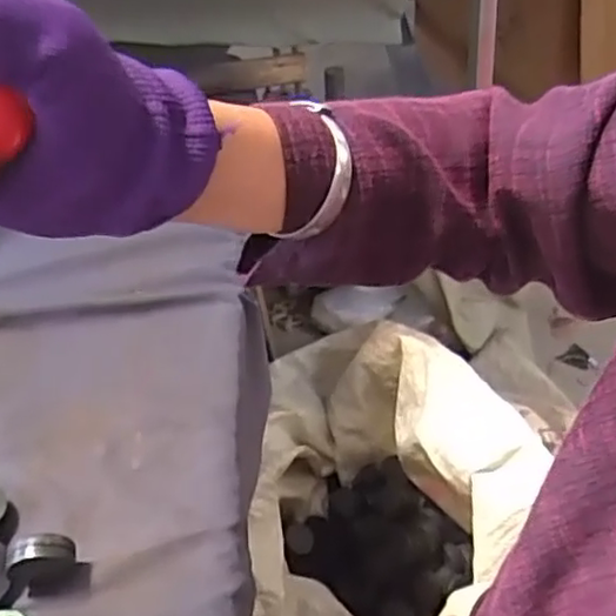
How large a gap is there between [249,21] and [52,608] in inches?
22.39

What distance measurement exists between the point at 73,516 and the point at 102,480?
25mm

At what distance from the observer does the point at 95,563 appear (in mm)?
403

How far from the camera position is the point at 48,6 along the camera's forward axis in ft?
0.64

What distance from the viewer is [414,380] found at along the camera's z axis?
2.541 ft

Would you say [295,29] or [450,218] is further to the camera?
[295,29]

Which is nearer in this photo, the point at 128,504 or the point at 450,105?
the point at 450,105

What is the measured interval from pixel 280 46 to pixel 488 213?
0.53m

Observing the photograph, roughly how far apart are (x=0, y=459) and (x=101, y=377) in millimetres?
74

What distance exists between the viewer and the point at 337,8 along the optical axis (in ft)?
2.47

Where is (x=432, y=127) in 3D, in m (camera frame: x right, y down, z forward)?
(0.057, -0.084, 0.336)

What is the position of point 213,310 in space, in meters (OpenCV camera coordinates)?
(-0.067, 0.001, 0.523)

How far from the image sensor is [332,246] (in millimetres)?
322

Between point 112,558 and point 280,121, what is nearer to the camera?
point 280,121

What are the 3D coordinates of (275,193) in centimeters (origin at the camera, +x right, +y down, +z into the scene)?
(-1.3, -4.6, 29.4)

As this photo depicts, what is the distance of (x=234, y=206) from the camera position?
29.1 centimetres

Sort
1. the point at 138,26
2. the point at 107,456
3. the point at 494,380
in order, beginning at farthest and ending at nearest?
the point at 494,380
the point at 138,26
the point at 107,456

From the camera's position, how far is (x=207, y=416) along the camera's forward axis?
0.46 m

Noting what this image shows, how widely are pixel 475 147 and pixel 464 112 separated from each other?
0.02 m

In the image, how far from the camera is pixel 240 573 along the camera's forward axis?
40.6 cm

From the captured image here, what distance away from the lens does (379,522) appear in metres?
0.81

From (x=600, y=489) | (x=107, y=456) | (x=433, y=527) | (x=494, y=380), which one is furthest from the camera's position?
(x=494, y=380)

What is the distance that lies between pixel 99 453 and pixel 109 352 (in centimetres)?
7.6
